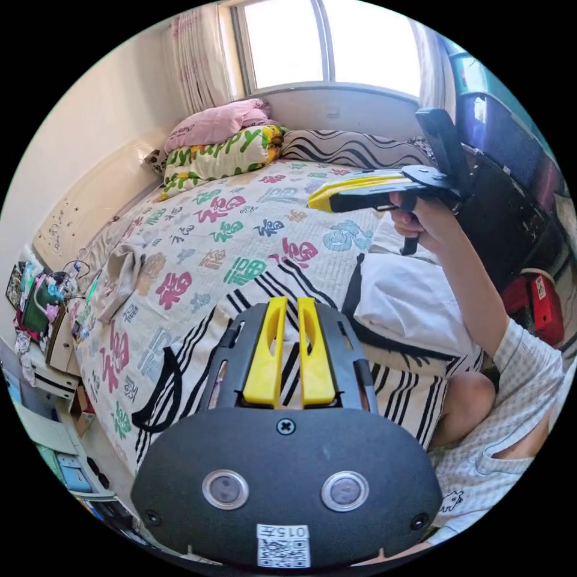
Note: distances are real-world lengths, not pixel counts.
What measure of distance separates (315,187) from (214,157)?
2.457ft

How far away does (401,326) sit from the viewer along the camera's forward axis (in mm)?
256

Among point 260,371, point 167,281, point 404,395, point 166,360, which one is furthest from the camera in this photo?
point 167,281

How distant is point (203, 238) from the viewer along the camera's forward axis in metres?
0.514

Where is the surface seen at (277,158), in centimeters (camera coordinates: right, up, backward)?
(-9.5, 92.2, -94.0)

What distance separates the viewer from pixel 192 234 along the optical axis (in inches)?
21.36

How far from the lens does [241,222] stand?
52.6 cm

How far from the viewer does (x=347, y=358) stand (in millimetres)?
74

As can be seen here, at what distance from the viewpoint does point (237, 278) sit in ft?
1.337

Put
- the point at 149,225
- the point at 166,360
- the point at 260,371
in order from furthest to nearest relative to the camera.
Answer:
1. the point at 149,225
2. the point at 166,360
3. the point at 260,371

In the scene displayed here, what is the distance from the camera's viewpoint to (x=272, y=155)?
0.866m

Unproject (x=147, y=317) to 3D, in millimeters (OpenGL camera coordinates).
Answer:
(-415, -70, -378)

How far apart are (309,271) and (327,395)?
0.355 m

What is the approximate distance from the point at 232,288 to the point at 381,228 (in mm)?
401

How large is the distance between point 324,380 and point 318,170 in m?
1.004

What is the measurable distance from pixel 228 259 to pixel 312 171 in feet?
2.295

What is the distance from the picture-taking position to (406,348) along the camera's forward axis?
0.276 m

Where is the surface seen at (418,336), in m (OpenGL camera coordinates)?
(0.234, -0.080, -0.253)

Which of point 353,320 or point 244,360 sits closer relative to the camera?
point 244,360

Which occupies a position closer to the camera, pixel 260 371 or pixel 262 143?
pixel 260 371

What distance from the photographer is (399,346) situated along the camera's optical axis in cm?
27.9

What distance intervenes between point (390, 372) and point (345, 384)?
283 mm

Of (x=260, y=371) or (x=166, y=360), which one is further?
(x=166, y=360)
